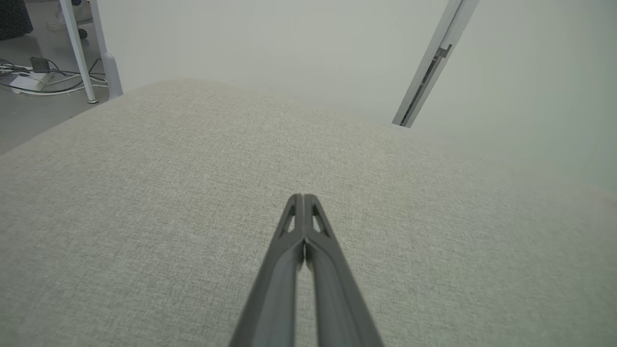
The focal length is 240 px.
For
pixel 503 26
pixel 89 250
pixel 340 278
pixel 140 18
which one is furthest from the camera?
pixel 140 18

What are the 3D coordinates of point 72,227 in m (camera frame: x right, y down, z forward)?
(-0.168, 0.031, 0.160)

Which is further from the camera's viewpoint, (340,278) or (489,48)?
(489,48)

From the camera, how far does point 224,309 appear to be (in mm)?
143

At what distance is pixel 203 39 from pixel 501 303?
919 millimetres

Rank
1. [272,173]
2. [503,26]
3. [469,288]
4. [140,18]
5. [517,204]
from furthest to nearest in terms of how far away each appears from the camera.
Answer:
[140,18]
[503,26]
[517,204]
[272,173]
[469,288]

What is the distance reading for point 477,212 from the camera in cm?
26.4

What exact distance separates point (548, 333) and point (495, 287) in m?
0.05

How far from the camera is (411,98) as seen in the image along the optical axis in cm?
76.1

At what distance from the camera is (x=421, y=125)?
0.81 meters

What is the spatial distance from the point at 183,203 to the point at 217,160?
0.211 feet

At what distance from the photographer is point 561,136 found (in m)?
0.76

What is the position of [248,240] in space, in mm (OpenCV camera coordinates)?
(-45, 43, 178)

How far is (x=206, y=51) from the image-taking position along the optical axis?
75.0 centimetres

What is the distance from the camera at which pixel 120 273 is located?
145 millimetres

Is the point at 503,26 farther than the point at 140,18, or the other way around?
the point at 140,18

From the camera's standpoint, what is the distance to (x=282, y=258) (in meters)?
0.07

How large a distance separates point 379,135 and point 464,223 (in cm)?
18.7

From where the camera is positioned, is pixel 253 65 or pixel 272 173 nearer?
pixel 272 173

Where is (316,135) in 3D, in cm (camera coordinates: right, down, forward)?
(1.1, -6.8, 32.8)

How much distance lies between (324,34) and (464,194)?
61.5cm

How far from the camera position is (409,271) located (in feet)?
0.61

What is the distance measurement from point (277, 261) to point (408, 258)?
16.1 cm
